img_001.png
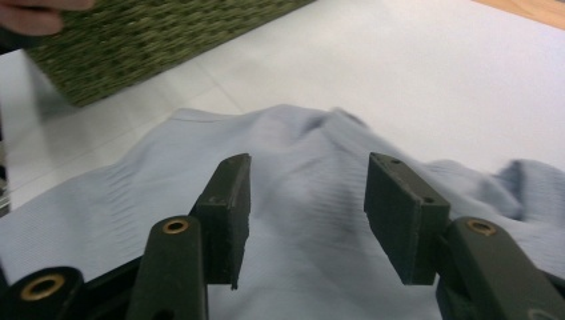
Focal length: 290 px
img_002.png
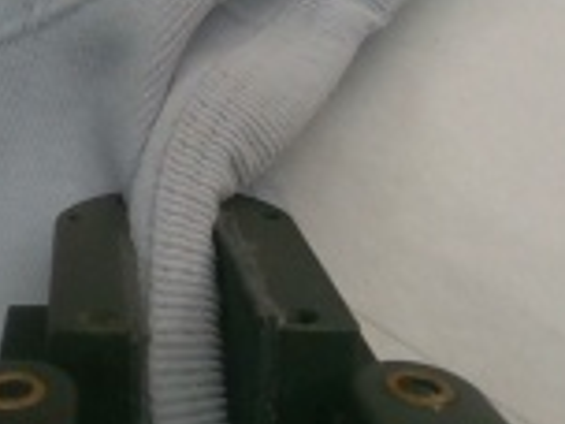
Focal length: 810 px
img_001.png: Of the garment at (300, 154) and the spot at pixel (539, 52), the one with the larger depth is the spot at pixel (539, 52).
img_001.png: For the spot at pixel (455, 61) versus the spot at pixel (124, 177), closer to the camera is the spot at pixel (124, 177).
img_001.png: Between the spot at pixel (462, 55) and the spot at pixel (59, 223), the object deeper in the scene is the spot at pixel (462, 55).
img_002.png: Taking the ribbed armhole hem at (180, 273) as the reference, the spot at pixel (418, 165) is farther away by 56 millimeters.
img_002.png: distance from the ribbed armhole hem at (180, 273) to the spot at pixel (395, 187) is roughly 63 millimeters
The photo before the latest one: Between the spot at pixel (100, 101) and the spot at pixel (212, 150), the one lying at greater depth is the spot at pixel (100, 101).
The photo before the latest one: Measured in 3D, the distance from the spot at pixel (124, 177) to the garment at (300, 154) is 134 millimeters.
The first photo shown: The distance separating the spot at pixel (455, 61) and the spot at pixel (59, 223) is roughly 355 millimeters.
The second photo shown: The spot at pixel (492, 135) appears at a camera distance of 149 millimeters.
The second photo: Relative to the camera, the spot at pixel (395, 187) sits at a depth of 144 millimeters.
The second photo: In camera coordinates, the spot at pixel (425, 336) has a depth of 134 millimeters.
